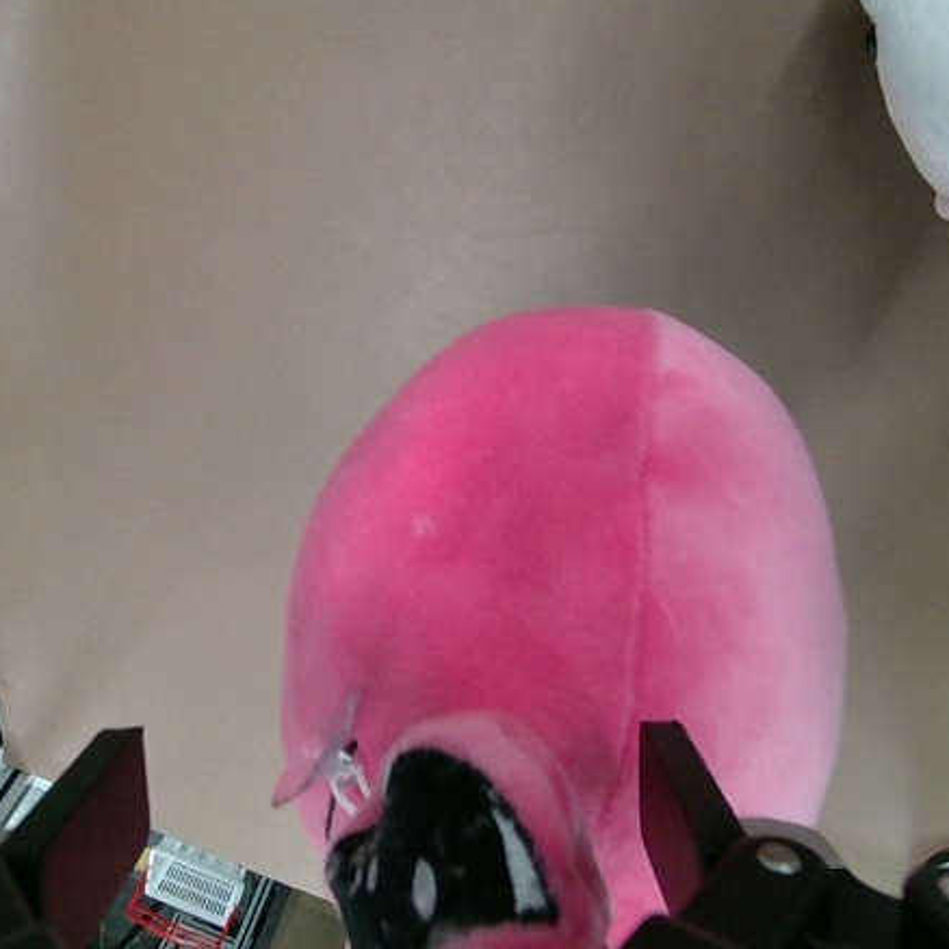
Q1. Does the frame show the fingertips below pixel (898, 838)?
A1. No.

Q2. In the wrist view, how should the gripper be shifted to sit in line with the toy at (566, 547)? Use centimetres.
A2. Needs 3.4 centimetres right and 3.6 centimetres up to point at the toy at (566, 547).

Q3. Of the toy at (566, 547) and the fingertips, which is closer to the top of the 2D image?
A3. The toy at (566, 547) is nearer the top of the 2D image than the fingertips.

